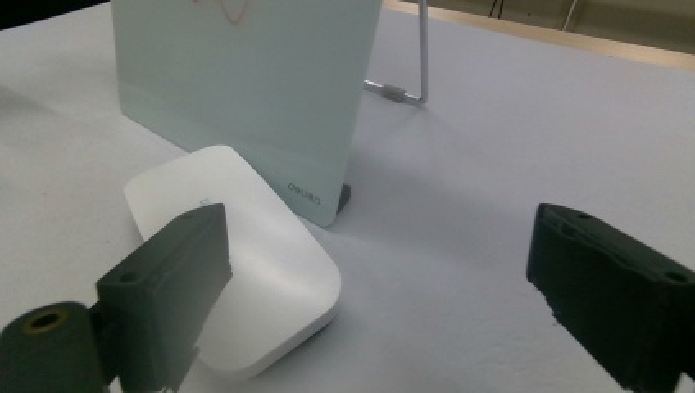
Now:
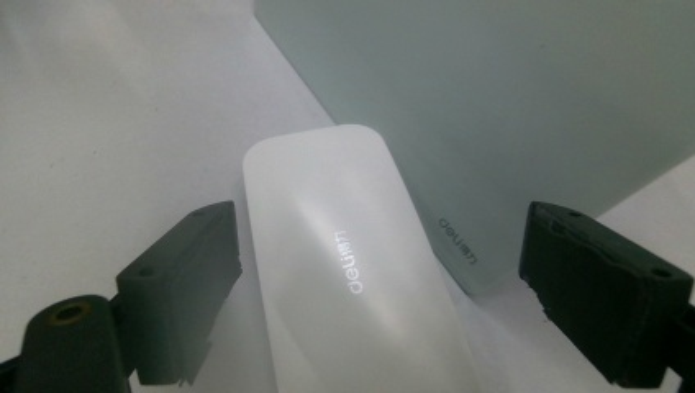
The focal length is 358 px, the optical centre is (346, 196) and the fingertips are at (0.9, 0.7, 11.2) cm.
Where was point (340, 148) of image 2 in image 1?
[199, 162]
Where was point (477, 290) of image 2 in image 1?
[330, 222]
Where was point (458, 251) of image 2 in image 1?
[306, 200]
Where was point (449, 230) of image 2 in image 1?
[297, 189]
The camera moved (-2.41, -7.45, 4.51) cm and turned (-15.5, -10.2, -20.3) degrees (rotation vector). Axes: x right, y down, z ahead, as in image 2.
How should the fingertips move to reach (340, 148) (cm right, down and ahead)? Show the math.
Match in image 1: (199, 162)
Lens distortion: small
With the camera's turn undone = (199, 162) rotated by (15.5, 10.2, 20.3) degrees = (298, 25)
Shift in y = 25 - 148 = -123 px
Pixels from centre = 25 - 196 = -171 px
Depth = (focal length * move down - pixels from centre * move ahead) / shift = (358 * (-7.45) - (-171) * 4.51) / (-123) = (-2667.1 - (-771.21)) / (-123) = -1895.89 / (-123) = 15.4 cm
Right of the camera = (x - centre x) * depth / focal length = (340 - 346) * 15.4 / 358 = -0.3 cm
Down from the camera = (y - centre y) * depth / focal length = (148 - 196) * 15.4 / 358 = -2.1 cm
Offset = (right, down, depth) - fingertips = (-0.3, -2.1, 15.4) - (0.9, 0.7, 11.2) = (-1.2, -2.8, 4.2) cm
Between the fingers? no
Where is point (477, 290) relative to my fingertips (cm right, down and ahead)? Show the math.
Match in image 1: (330, 222)
Lens distortion: small
With the camera's turn undone = (330, 222) rotated by (15.5, 10.2, 20.3) degrees = (403, 130)
Shift in y = 130 - 290 = -160 px
Pixels from centre = 130 - 196 = -66 px
Depth = (focal length * move down - pixels from centre * move ahead) / shift = (358 * (-7.45) - (-66) * 4.51) / (-160) = (-2667.1 - (-297.66)) / (-160) = -2369.44 / (-160) = 14.8 cm
Right of the camera = (x - centre x) * depth / focal length = (477 - 346) * 14.8 / 358 = 5.4 cm
Down from the camera = (y - centre y) * depth / focal length = (290 - 196) * 14.8 / 358 = 3.9 cm
Offset = (right, down, depth) - fingertips = (5.4, 3.9, 14.8) - (0.9, 0.7, 11.2) = (4.5, 3.2, 3.6) cm
Between the fingers? no
